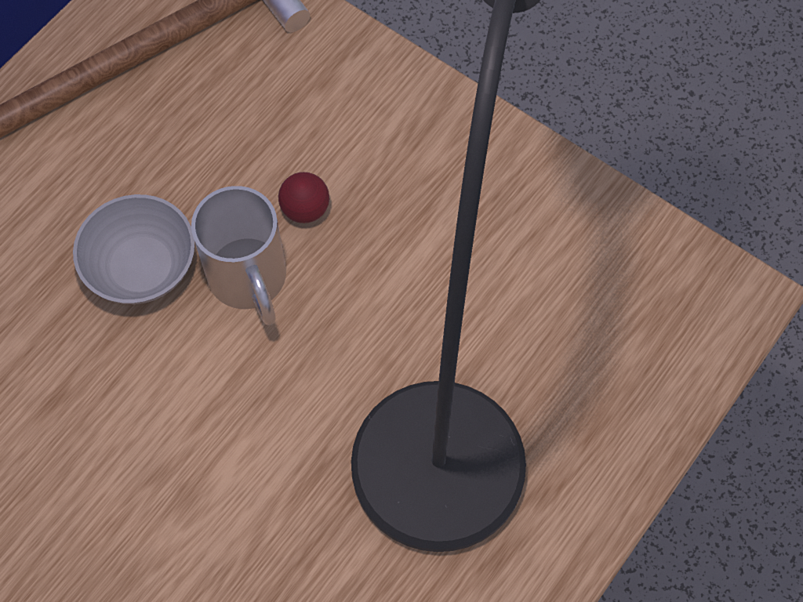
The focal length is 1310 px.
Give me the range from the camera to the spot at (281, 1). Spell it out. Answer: One hundred seventeen centimetres.
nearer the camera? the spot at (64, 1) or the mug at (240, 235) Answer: The mug at (240, 235).
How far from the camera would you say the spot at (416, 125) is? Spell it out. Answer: One hundred fifteen centimetres.
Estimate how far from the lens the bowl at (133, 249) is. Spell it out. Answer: One hundred nine centimetres.
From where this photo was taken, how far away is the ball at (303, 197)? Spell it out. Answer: One hundred seven centimetres.
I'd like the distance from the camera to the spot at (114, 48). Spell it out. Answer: One hundred fifteen centimetres.
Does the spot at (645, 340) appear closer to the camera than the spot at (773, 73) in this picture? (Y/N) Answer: Y.
